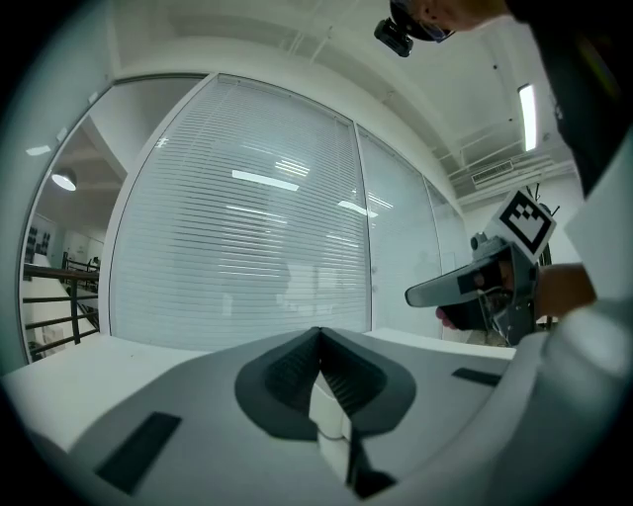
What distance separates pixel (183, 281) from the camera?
384 mm
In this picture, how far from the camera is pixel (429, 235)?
1207 mm
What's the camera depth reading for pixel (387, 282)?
809 mm
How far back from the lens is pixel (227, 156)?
509 mm
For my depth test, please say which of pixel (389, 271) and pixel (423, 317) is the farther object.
pixel (423, 317)
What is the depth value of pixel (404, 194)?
1106 mm
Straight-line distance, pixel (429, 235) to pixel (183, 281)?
1720 mm
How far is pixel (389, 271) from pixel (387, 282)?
68 mm
